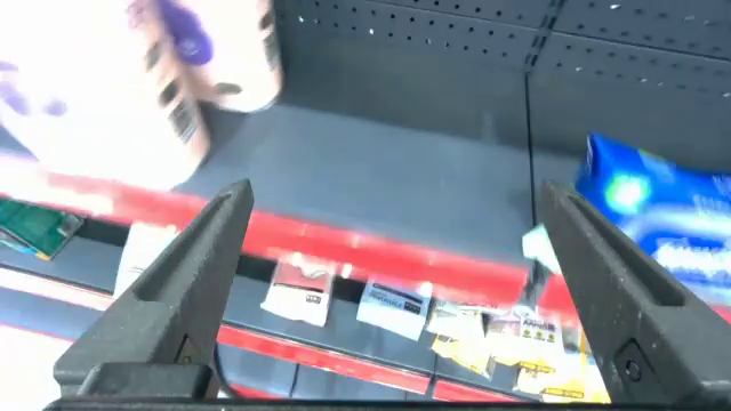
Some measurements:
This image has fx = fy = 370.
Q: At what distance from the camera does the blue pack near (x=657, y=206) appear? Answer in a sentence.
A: From the lens, the blue pack near (x=657, y=206) is about 238 mm away.
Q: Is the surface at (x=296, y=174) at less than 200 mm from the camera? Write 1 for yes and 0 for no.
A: 0
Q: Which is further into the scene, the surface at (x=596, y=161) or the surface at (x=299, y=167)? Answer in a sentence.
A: Comparing how far the surface at (x=596, y=161) and the surface at (x=299, y=167) are from the camera, the farther is the surface at (x=299, y=167).
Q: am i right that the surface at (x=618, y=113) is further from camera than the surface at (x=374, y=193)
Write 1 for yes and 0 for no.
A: 1
